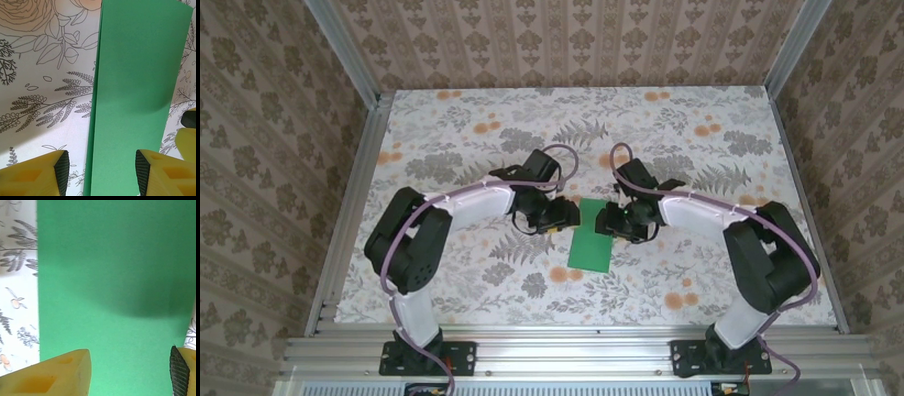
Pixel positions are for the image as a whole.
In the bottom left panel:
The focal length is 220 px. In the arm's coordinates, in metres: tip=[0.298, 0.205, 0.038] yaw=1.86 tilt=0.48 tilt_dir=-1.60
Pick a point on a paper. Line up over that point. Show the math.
Paper: pixel (127, 240)
Where the gripper would land: (153, 328)
Gap right in the picture ≈ -0.014 m
Gap up in the picture ≈ 0.045 m
Picture right, in the arm's axes = (cos(yaw), sin(yaw)) = (cos(1.86), sin(1.86)) = (-0.285, 0.958)
Picture up, in the arm's axes = (-sin(yaw), cos(yaw)) = (-0.958, -0.285)
Move = gap right × picture right + gap up × picture up = -0.014 × (-0.285, 0.958) + 0.045 × (-0.958, -0.285) = (-0.039, -0.026) m
Goal = tip + move = (0.298, 0.205) + (-0.039, -0.026) = (0.259, 0.179) m
Length of the move = √((-0.039)² + (-0.026)²) = 0.047 m
Lined up before the move (within 0.02 m)? 0.047 ≥ 0.02, so no
